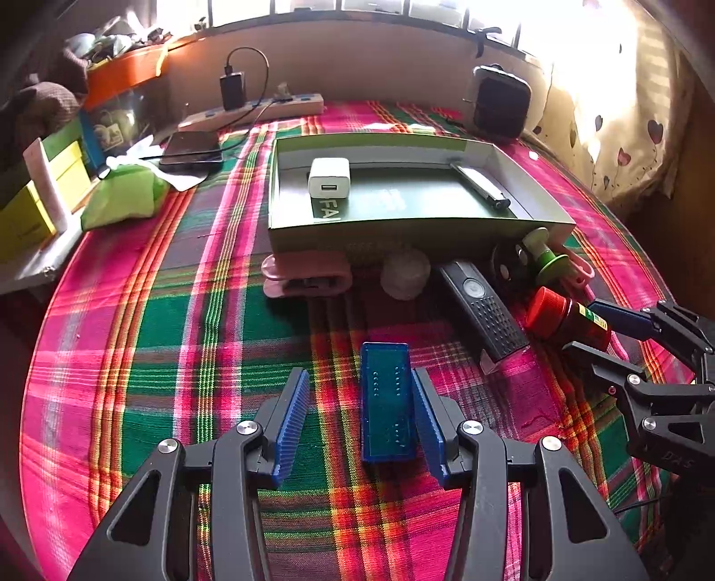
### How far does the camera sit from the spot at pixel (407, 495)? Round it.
0.10 m

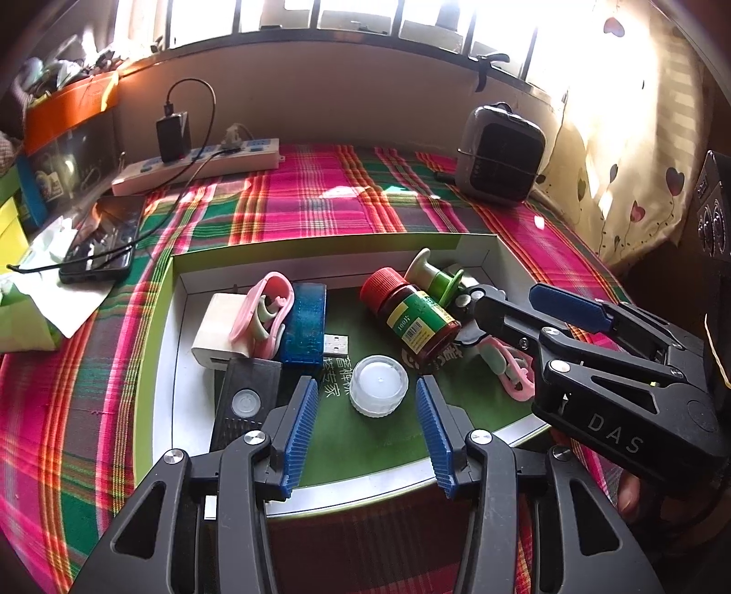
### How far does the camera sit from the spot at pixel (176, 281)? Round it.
0.15 m

